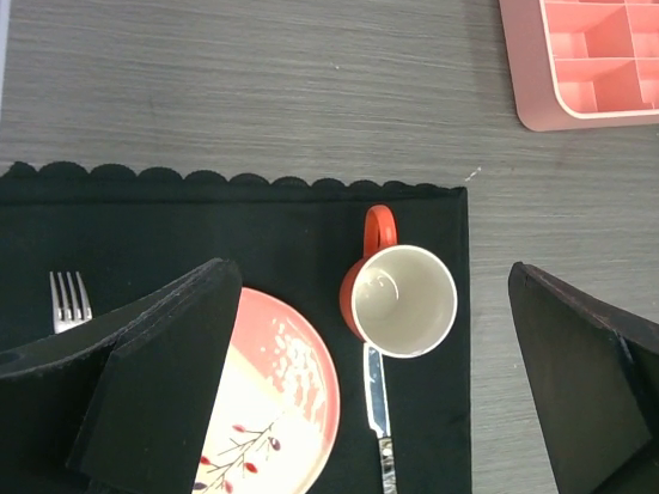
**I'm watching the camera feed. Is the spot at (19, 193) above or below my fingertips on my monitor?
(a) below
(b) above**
b

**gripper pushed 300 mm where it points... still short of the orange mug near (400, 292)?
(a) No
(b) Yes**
a

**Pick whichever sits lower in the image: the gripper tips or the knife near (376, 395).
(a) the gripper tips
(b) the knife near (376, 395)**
b

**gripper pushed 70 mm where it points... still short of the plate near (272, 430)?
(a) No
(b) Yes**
a

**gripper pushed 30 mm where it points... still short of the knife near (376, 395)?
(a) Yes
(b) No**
a

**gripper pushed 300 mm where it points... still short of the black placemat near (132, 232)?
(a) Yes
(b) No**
b

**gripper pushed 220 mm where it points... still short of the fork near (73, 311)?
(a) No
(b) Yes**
a

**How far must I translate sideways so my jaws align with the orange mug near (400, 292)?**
right 1.9 cm

